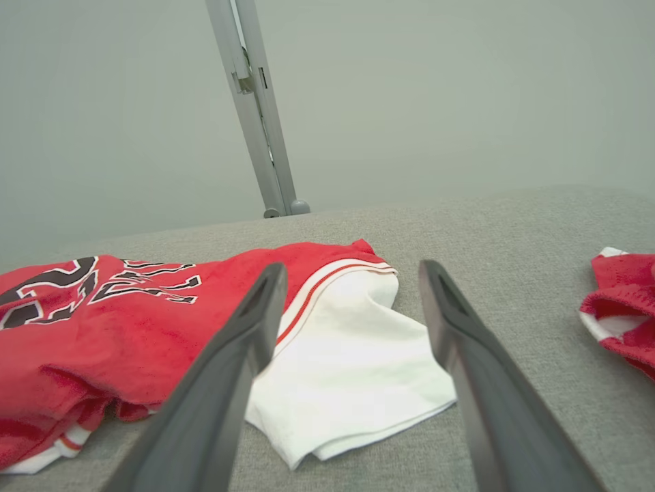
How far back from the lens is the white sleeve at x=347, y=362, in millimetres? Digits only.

191

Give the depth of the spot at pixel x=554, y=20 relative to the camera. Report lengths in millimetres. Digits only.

524

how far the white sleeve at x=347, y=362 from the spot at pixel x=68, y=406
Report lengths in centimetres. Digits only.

13.8

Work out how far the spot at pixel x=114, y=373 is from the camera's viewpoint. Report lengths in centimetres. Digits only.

16.8

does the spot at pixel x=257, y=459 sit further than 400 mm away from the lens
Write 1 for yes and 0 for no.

0

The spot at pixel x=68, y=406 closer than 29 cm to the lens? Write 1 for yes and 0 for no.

1

